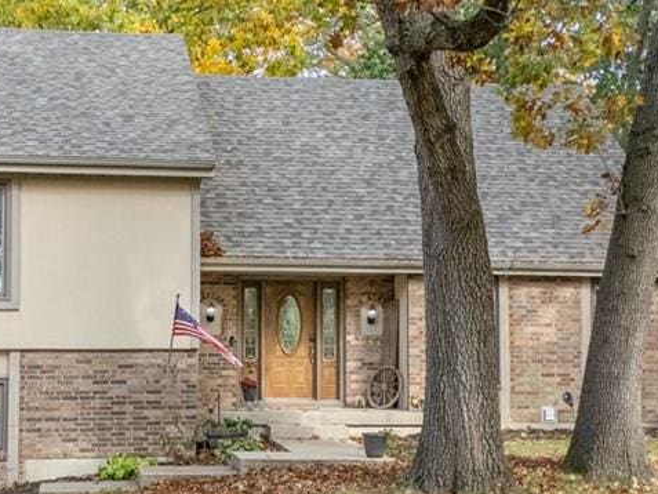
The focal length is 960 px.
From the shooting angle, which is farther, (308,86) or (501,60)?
(308,86)

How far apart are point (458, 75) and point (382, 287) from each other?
6.77m

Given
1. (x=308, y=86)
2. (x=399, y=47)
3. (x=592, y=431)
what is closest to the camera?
(x=399, y=47)

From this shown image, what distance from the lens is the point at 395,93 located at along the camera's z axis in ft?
59.9

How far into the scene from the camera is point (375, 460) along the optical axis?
35.1 feet

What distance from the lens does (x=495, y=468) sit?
845 cm

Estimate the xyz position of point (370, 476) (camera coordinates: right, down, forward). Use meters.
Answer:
(0.41, 2.30, 9.60)

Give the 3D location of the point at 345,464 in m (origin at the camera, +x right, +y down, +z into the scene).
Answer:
(0.17, 2.37, 10.44)

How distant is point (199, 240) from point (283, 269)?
163cm

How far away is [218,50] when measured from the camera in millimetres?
21060

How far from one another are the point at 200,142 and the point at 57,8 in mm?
8931

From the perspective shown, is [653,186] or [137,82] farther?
[137,82]

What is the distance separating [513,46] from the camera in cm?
885

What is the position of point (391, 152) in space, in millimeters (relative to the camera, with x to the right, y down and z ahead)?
(1028, -1598, 16671)

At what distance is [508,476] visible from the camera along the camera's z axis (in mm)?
8511

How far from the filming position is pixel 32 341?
39.3 ft

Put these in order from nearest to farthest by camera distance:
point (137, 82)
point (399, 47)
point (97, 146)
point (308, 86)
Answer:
point (399, 47), point (97, 146), point (137, 82), point (308, 86)

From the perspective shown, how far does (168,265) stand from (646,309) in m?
5.89

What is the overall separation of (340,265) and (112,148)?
3.82 m

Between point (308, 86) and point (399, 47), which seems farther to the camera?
point (308, 86)

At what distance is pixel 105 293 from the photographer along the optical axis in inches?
482

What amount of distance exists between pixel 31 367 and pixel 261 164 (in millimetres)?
5456

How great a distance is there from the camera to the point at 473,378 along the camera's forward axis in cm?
854
